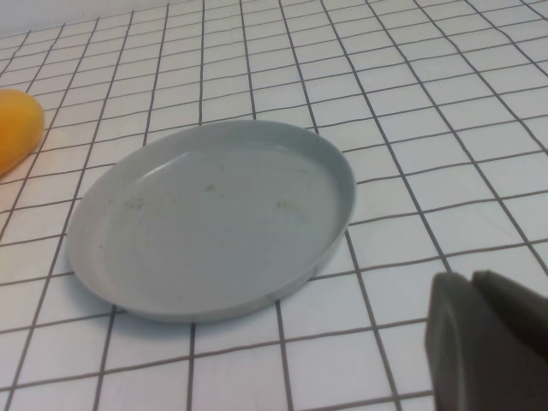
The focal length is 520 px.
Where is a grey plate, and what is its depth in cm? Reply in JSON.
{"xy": [215, 215], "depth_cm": 37.4}
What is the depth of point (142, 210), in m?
0.394
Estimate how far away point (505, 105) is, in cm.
42.3
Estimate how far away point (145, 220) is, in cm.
38.4
